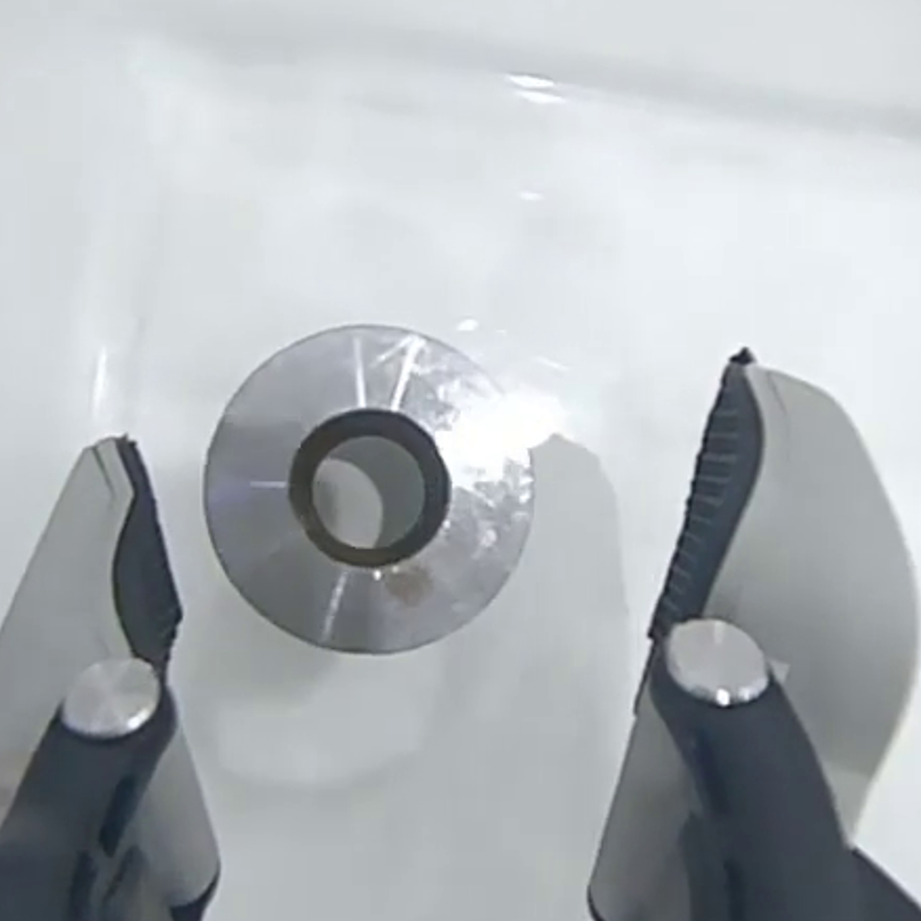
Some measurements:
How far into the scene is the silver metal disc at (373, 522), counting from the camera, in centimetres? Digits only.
11.6
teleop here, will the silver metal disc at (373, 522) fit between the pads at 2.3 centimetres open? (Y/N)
N
